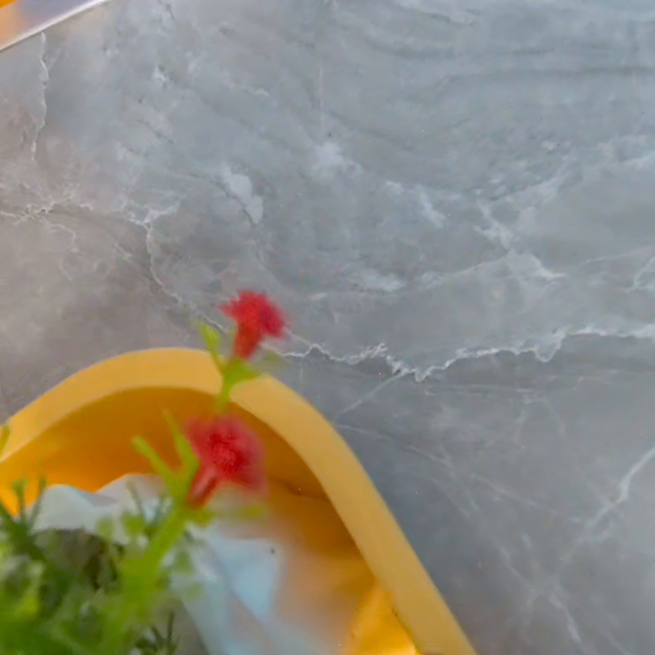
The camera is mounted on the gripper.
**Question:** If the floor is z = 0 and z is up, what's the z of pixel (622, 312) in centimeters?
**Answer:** It's 0.0 centimeters up.

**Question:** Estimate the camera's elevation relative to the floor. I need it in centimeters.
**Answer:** The camera is at 19.2 centimeters.

